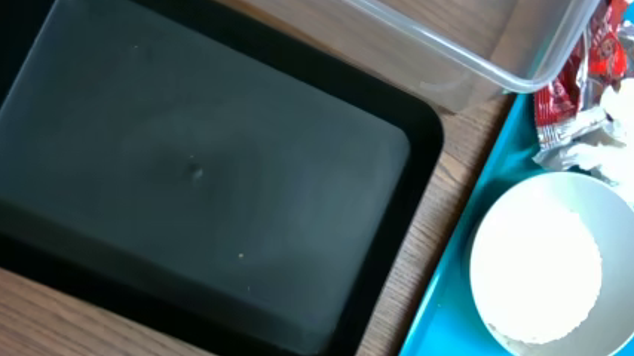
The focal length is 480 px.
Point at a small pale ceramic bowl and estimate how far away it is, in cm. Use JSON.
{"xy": [570, 190], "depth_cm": 31.2}
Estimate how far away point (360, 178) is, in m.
0.32
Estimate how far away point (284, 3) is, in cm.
28.6
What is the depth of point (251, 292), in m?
0.31
